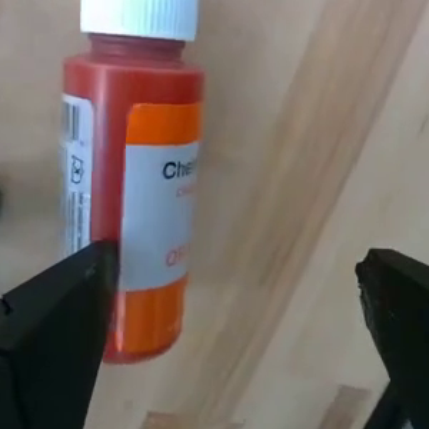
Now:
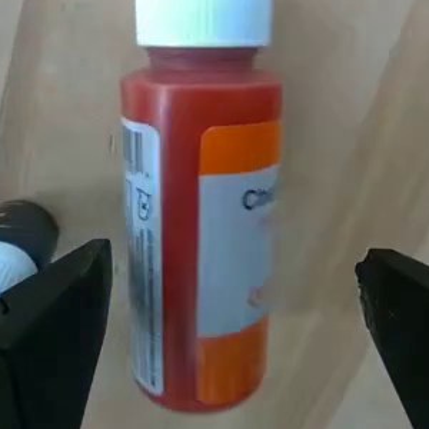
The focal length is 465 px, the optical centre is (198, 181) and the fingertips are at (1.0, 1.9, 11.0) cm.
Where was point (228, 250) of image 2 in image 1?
[149, 213]
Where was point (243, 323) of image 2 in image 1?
[164, 281]
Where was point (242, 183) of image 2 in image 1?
[164, 155]
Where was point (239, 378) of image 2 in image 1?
[159, 330]
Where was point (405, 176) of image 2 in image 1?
[313, 160]
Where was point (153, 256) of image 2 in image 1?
[83, 216]
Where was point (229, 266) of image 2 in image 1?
[150, 228]
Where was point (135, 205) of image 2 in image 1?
[69, 170]
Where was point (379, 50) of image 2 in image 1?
[291, 52]
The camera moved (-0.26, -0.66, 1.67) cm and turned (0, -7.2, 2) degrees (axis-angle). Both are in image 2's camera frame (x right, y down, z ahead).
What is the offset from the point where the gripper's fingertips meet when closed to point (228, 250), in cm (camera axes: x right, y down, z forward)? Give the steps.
In image 1: (149, 213)
Lens distortion: small
Corrected for the turn = (149, 213) rotated by (0, 7.2, -2) degrees = (209, 213)
Shift in y = 213 − 250 = -37 px
Pixels from centre = 213 − 181 = 32 px
Depth = (focal length × move down − pixels from centre × move ahead) / shift = (465 × (-0.66) − 32 × 1.67) / (-37) = (-306.9 − 53.44) / (-37) = -360.34 / (-37) = 9.7 cm
Right of the camera = (x − centre x) × depth / focal length = (228 − 198) × 9.7 / 465 = 0.6 cm
Down from the camera = (y − centre y) × depth / focal length = (250 − 181) × 9.7 / 465 = 1.4 cm
Offset = (right, down, depth) − fingertips = (0.6, 1.4, 9.7) − (1.0, 1.9, 11.0) = (-0.4, -0.5, -1.3) cm
Between the fingers? yes
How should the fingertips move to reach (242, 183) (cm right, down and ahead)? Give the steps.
In image 1: (164, 155)
Lens distortion: small
Corrected for the turn = (164, 155) rotated by (0, 7.2, -2) degrees = (222, 155)
Shift in y = 155 − 183 = -28 px
Pixels from centre = 155 − 181 = -26 px
Depth = (focal length × move down − pixels from centre × move ahead) / shift = (465 × (-0.66) − (-26) × 1.67) / (-28) = (-306.9 − (-43.42)) / (-28) = -263.48 / (-28) = 9.4 cm
Right of the camera = (x − centre x) × depth / focal length = (242 − 198) × 9.4 / 465 = 0.9 cm
Down from the camera = (y − centre y) × depth / focal length = (183 − 181) × 9.4 / 465 = 0.0 cm
Offset = (right, down, depth) − fingertips = (0.9, 0.0, 9.4) − (1.0, 1.9, 11.0) = (-0.1, -1.9, -1.6) cm
Between the fingers? no
